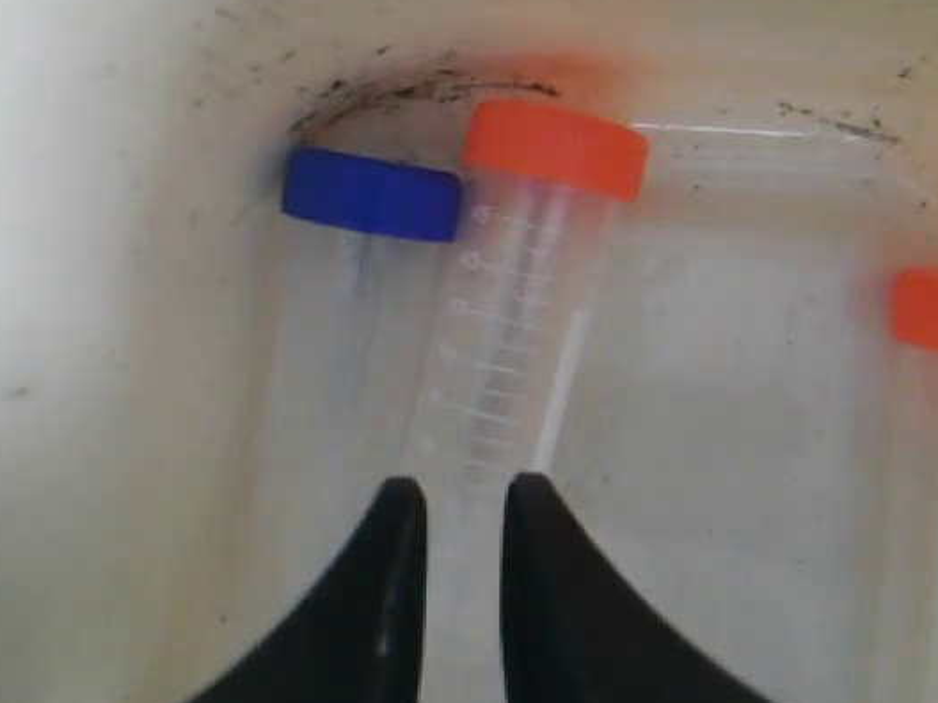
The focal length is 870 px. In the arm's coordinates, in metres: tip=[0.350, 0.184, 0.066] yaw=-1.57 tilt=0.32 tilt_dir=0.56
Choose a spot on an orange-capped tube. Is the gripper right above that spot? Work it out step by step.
Orange-capped tube: at (516, 308)
Going straight down, the gripper lands at: (511, 433)
Offset right in the picture ≈ 0.001 m
Offset up in the picture ≈ 0.026 m
Picture right, in the arm's axes = (cos(yaw), sin(yaw)) = (cos(-1.57), sin(-1.57)) = (0.001, -1.000)
Picture up, in the arm's axes = (-sin(yaw), cos(yaw)) = (1.000, 0.001)
Move = offset right × picture right + offset up × picture up = 0.001 × (0.001, -1.000) + 0.026 × (1.000, 0.001) = (0.026, -0.001) m
Target = tip + move = (0.350, 0.184) + (0.026, -0.001) = (0.376, 0.183) m
Length of the move = √(0.026² + (-0.001)²) = 0.026 m
Lined up (within 0.02 m)? 0.026 ≥ 0.02, so no
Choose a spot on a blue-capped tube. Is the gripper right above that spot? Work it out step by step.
Blue-capped tube: at (366, 192)
Going straight down, the gripper lands at: (511, 433)
Offset right in the picture ≈ -0.027 m
Offset up in the picture ≈ 0.048 m
Picture right, in the arm's axes = (cos(yaw), sin(yaw)) = (cos(-1.57), sin(-1.57)) = (0.001, -1.000)
Picture up, in the arm's axes = (-sin(yaw), cos(yaw)) = (1.000, 0.001)
Move = offset right × picture right + offset up × picture up = -0.027 × (0.001, -1.000) + 0.048 × (1.000, 0.001) = (0.048, 0.027) m
Target = tip + move = (0.350, 0.184) + (0.048, 0.027) = (0.398, 0.211) m
Length of the move = √(0.048² + 0.027²) = 0.055 m
Lined up (within 0.02 m)? 0.055 ≥ 0.02, so no
